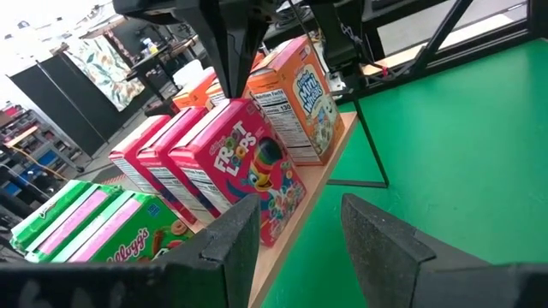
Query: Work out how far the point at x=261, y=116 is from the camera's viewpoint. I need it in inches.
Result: 9.8
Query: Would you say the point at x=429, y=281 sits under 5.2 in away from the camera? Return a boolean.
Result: True
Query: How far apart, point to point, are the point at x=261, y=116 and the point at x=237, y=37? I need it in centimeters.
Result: 6.8
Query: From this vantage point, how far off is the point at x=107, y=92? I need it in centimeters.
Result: 499.0
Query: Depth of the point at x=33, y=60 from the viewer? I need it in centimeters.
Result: 420.9
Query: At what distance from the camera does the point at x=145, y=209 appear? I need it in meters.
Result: 0.176
